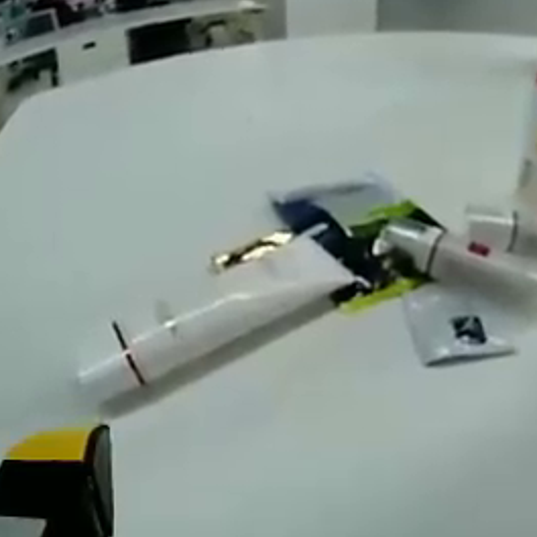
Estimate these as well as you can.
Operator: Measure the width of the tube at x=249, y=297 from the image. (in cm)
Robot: 3.6
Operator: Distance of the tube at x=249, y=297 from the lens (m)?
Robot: 0.261
